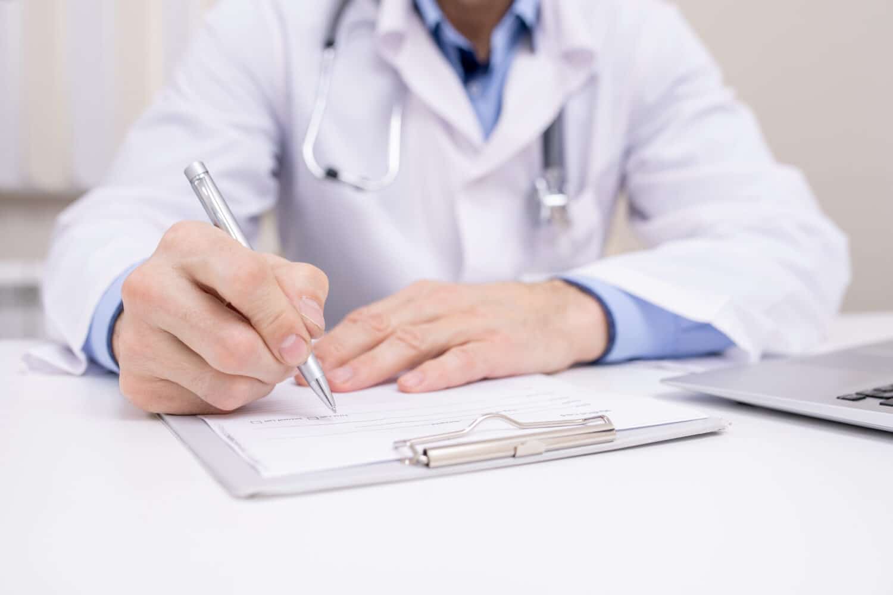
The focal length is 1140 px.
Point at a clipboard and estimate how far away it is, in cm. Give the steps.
Location: (432, 453)
Endpoints: (205, 466), (727, 426)
Apparent span = sqrt((727 - 205)^2 + (466 - 426)^2) = 524 px
True span ≈ 22.2 cm
Depth = focal length * true span / apparent span = 1140 * 22.2 / 524 = 48.3 cm
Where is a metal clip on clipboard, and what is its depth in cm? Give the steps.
Location: (508, 443)
Endpoints: (394, 447), (614, 427)
Apparent span = sqrt((614 - 394)^2 + (447 - 427)^2) = 221 px
True span ≈ 9.5 cm
Depth = focal length * true span / apparent span = 1140 * 9.5 / 221 = 49.0 cm
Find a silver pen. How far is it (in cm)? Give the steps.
Location: (237, 235)
Endpoints: (192, 163), (335, 409)
Apparent span = sqrt((335 - 192)^2 + (409 - 163)^2) = 285 px
True span ≈ 13.9 cm
Depth = focal length * true span / apparent span = 1140 * 13.9 / 285 = 55.6 cm
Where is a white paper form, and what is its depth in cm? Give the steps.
Location: (402, 414)
Endpoints: (219, 435), (702, 414)
Apparent span = sqrt((702 - 219)^2 + (435 - 414)^2) = 483 px
True span ≈ 23.1 cm
Depth = focal length * true span / apparent span = 1140 * 23.1 / 483 = 54.5 cm
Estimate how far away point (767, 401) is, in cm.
57.4
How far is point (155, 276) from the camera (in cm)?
52.5
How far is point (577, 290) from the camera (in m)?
0.744
